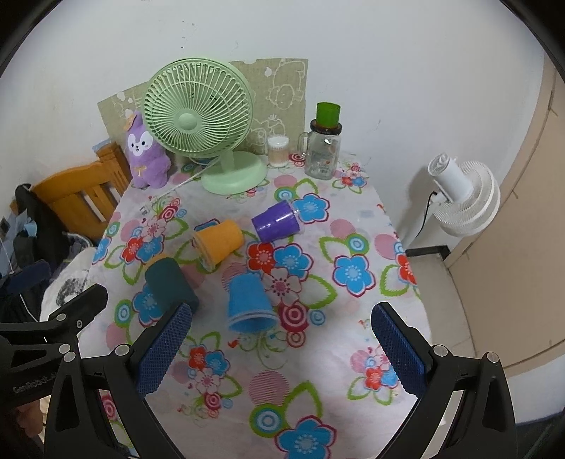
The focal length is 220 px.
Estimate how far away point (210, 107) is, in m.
0.29
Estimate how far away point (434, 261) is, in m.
1.23
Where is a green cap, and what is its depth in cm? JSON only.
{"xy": [326, 110], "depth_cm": 39.9}
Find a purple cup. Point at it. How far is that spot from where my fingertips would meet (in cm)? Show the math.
Where the fingertips would meet: at (282, 301), depth ≈ 12.9 cm
Purple cup: at (279, 222), depth ≈ 37.9 cm
Ahead = object depth − fingertip depth = 37.9 − 12.9 = 25.0 cm
Right of the fingertips ≈ -0.3 cm
Down from the fingertips ≈ -7.0 cm
Straight-line distance = √(ahead² + right² + down²) = √(25.0² + (-0.3)² + (-7.0)²) = 26.0 cm
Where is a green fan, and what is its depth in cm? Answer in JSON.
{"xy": [197, 104], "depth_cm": 28.7}
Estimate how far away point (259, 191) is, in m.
0.51
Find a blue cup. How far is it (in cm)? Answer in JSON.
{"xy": [250, 309], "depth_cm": 26.9}
